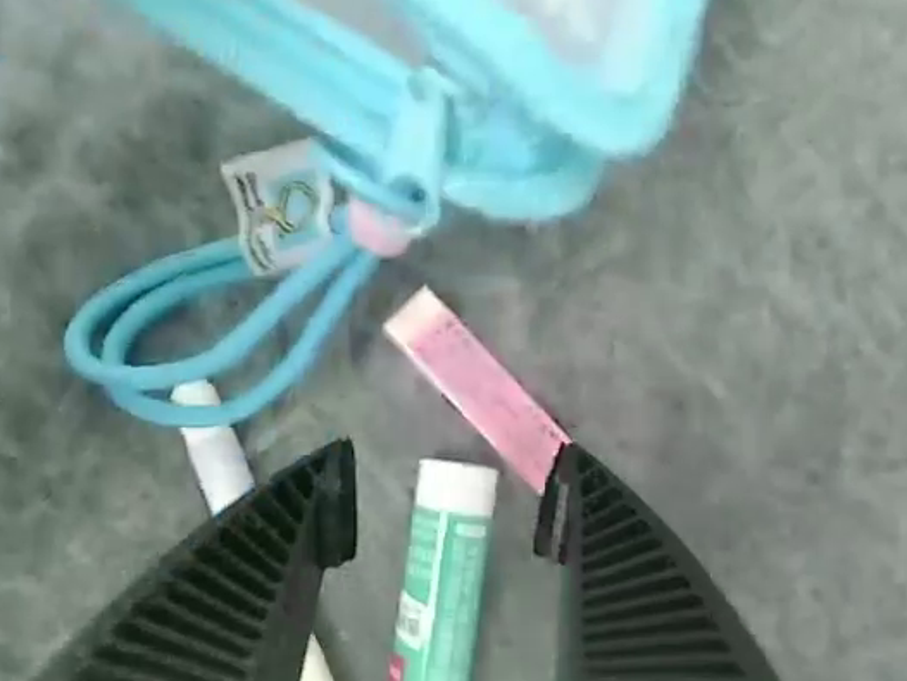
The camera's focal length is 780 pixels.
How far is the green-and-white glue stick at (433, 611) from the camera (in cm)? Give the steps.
True size ≈ 2.0 cm
Edges: (398, 606), (478, 618)
Size in pixels = sqrt((478 - 398)^2 + (618 - 606)^2) = 81 px
Distance = focal length * true size / size in pixels = 780 * 2.0 / 81 = 19.3 cm
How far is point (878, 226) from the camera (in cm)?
22.3
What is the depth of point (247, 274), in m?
0.203
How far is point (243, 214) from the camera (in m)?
0.196
